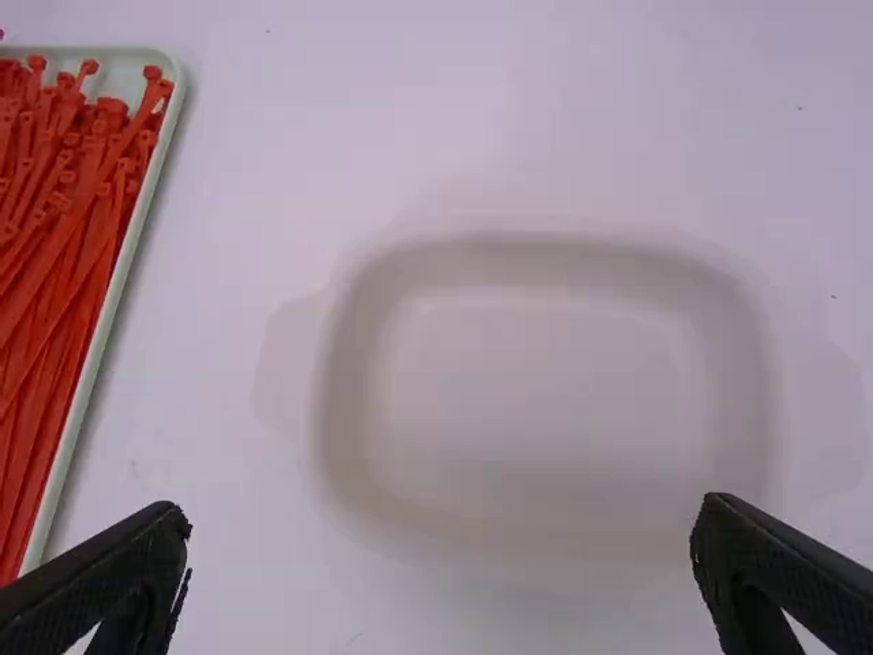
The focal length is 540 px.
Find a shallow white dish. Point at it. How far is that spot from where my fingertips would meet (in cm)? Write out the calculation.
Where the fingertips would meet: pixel (442, 529), depth ≈ 9.5 cm
Shallow white dish: pixel (540, 388), depth ≈ 25.2 cm
Forward = object depth − fingertip depth = 25.2 − 9.5 = 15.7 cm
Right of the fingertips ≈ 4.8 cm
Down from the fingertips ≈ -0.9 cm
Straight-line distance = √(forward² + right² + down²) = √(15.7² + 4.8² + (-0.9)²) = 16.4 cm
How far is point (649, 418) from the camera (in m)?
0.241
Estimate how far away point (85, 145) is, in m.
0.314
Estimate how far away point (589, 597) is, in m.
0.226
